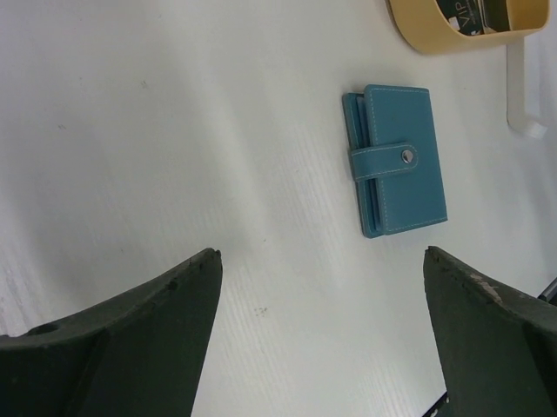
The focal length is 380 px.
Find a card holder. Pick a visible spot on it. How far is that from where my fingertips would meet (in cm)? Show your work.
Where the fingertips would meet: at (321, 256), depth ≈ 14.9 cm
Card holder: at (395, 165), depth ≈ 26.1 cm
Ahead = object depth - fingertip depth = 26.1 - 14.9 = 11.2 cm
Right of the fingertips ≈ 5.0 cm
Down from the fingertips ≈ -4.9 cm
Total distance = √(ahead² + right² + down²) = √(11.2² + 5.0² + (-4.9)²) = 13.2 cm
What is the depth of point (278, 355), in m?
0.226
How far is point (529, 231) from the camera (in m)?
0.405
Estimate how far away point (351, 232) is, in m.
0.263
